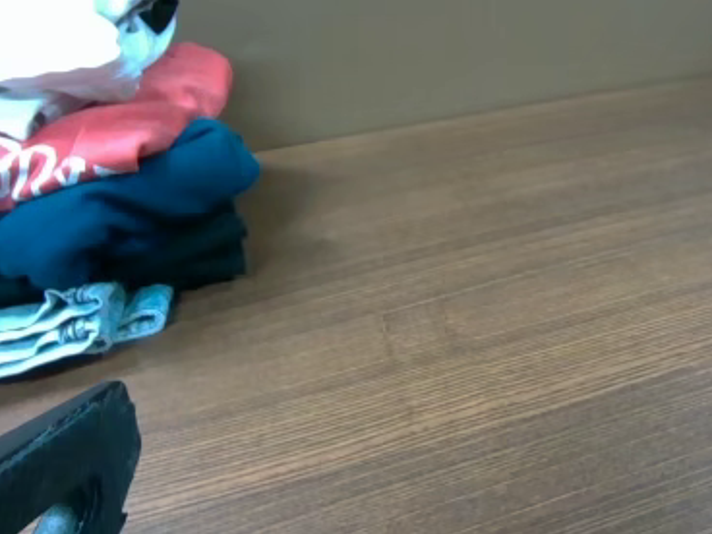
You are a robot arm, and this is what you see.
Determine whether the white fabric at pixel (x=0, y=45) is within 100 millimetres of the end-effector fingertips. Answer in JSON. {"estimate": false}
